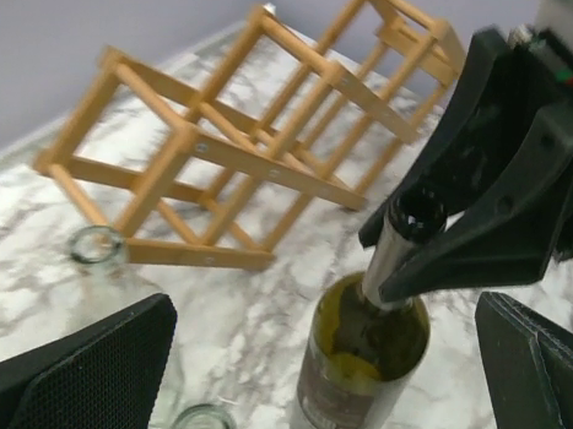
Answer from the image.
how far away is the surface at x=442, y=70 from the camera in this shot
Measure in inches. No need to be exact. 25 inches.
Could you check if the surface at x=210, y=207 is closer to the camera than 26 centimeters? No.
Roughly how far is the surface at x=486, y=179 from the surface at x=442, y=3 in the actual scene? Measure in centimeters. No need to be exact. 62 centimeters.
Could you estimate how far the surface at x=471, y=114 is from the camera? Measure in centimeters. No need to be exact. 23 centimeters.
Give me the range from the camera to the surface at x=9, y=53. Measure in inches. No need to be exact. 26 inches.
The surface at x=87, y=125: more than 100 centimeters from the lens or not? No.
